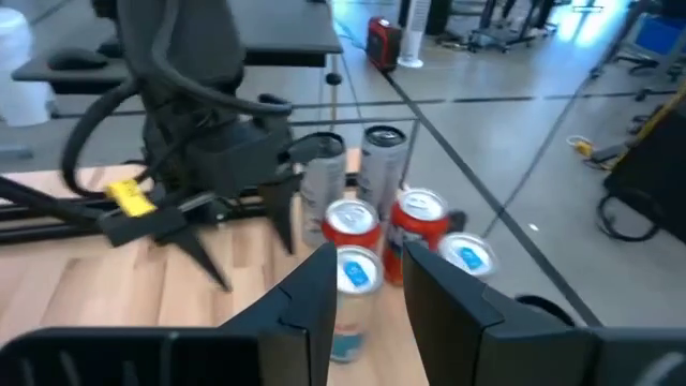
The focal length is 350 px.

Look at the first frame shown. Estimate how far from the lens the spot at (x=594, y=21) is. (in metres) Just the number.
4.95
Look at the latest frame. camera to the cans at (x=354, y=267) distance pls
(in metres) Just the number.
0.30
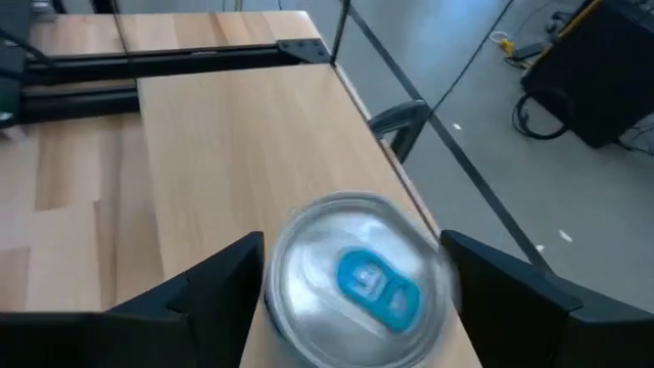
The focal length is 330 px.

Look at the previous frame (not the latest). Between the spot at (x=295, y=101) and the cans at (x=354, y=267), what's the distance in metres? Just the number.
2.67
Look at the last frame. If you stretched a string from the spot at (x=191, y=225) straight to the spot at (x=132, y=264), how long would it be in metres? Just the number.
0.07
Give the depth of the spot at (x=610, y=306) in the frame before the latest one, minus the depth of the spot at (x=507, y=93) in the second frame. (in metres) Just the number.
-0.49
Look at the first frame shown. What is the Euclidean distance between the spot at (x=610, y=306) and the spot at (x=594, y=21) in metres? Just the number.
5.15
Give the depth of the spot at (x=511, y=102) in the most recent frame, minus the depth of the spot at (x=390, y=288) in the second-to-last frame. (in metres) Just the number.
1.52
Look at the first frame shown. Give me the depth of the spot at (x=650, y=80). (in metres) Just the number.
3.62
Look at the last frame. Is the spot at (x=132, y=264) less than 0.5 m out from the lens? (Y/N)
Y
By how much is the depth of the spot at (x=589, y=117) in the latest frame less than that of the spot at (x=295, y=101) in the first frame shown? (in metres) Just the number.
0.98
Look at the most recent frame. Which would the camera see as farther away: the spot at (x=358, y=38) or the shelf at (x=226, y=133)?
spot at (x=358, y=38)
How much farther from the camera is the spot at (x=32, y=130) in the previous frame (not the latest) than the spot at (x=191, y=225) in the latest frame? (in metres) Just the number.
1.97
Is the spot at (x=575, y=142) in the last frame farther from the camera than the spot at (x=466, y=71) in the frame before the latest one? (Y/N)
N
